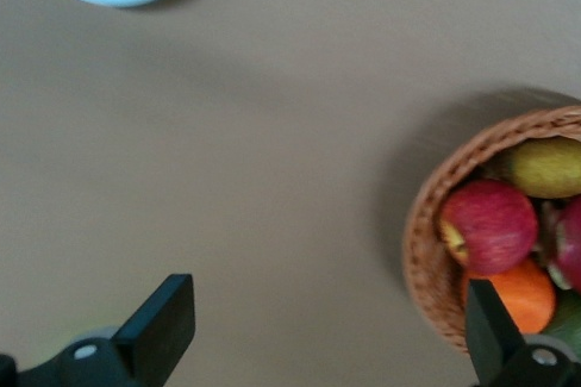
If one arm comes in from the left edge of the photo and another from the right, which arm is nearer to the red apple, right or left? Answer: right
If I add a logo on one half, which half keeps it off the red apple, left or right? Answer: left
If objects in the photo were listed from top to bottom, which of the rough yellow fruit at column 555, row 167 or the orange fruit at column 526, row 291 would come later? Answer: the orange fruit
